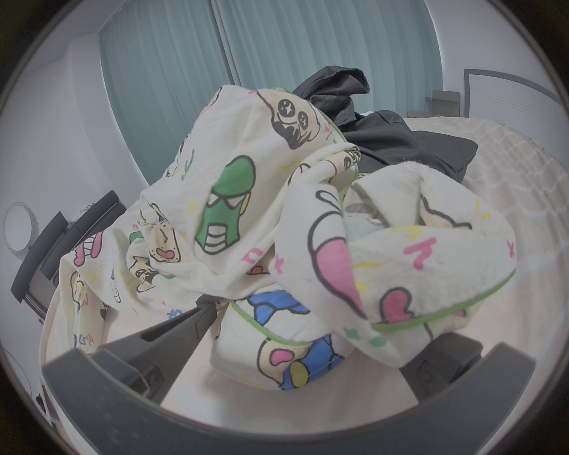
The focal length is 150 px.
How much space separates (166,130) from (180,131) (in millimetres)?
185

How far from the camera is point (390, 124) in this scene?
0.410 ft

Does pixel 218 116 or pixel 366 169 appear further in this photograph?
pixel 366 169

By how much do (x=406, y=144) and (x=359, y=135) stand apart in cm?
5.1

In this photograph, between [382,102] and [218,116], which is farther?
[382,102]

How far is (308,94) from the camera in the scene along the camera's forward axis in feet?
0.496

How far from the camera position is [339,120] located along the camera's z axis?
150mm

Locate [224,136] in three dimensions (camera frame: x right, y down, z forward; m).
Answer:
(-0.027, -0.042, 0.061)

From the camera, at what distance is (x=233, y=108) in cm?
6.1

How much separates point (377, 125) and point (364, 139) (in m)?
0.031

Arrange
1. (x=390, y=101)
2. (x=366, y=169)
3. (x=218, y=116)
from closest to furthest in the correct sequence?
1. (x=218, y=116)
2. (x=366, y=169)
3. (x=390, y=101)

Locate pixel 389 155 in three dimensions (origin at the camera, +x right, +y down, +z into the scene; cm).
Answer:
(10.8, -7.4, 12.9)

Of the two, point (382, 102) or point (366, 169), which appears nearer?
point (366, 169)

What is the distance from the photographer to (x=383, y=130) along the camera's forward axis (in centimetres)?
12.6

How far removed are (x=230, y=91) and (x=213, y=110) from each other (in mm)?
13

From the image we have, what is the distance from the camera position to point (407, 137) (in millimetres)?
118

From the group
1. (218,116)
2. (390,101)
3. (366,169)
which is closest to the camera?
(218,116)

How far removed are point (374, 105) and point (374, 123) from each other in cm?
127.9

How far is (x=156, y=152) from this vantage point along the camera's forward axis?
1324 mm

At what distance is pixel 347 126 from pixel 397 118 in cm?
6.3

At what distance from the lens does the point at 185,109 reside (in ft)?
3.422

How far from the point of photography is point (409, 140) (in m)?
0.117

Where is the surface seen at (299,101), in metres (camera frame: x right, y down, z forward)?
(0.009, -0.074, 0.074)
